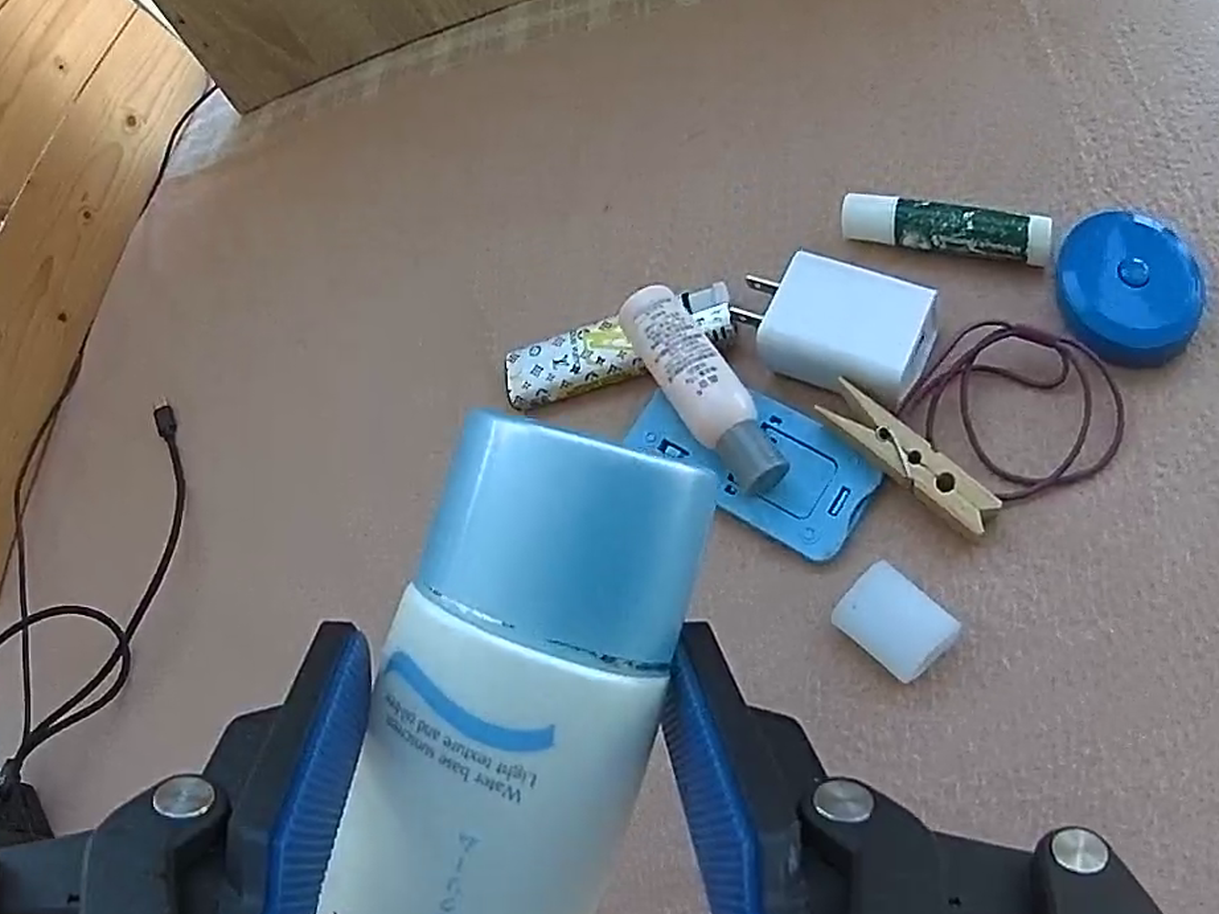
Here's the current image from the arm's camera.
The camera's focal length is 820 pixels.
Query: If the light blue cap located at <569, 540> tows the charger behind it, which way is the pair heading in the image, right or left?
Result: Left.
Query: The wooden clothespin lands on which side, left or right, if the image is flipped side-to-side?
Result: Left.
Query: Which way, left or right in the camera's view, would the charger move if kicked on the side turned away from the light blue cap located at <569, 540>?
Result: Left.
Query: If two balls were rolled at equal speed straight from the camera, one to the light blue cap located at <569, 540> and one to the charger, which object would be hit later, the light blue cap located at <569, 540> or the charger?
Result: The charger.
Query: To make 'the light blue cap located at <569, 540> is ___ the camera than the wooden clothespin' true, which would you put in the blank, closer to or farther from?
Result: Closer to.
